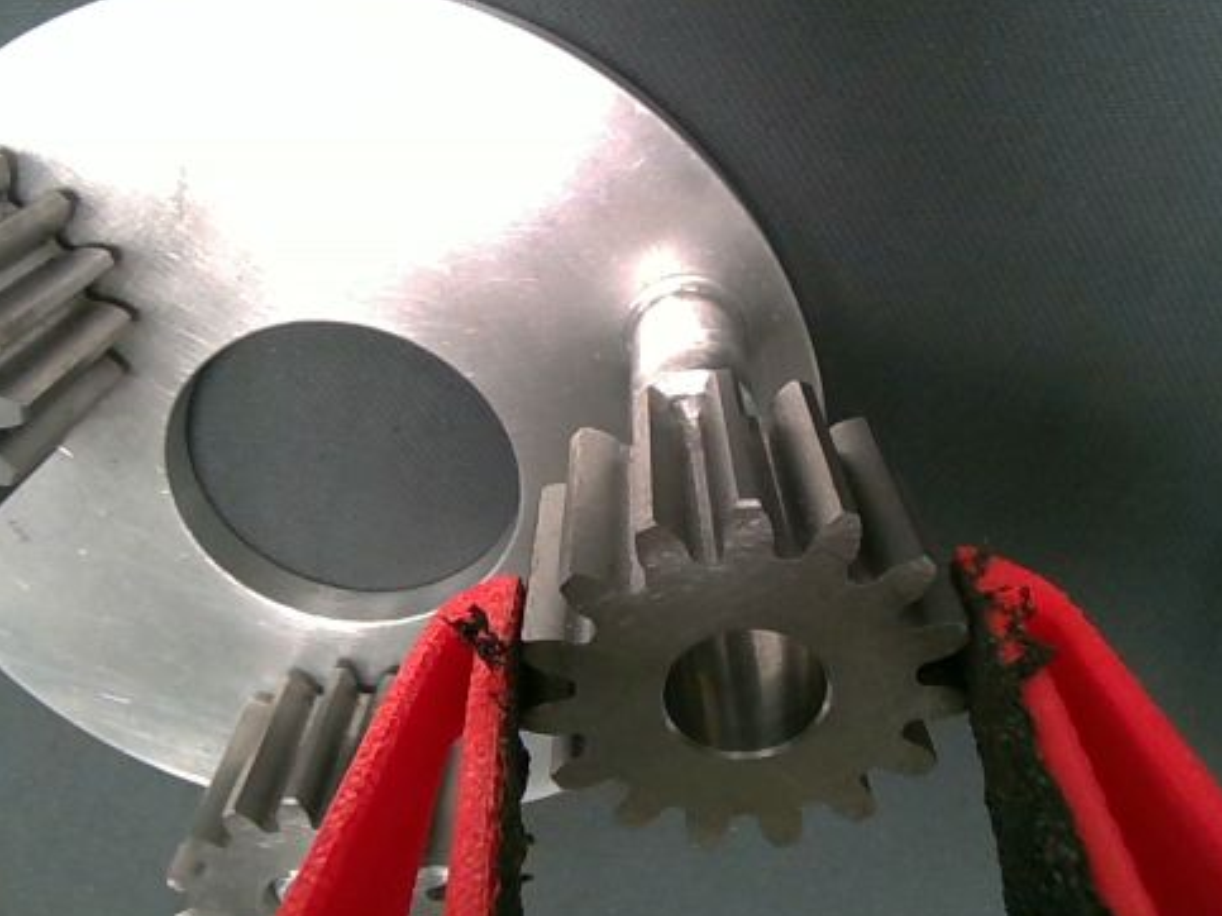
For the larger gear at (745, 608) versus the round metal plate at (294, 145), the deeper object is the round metal plate.
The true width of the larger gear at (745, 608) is 37 millimeters.
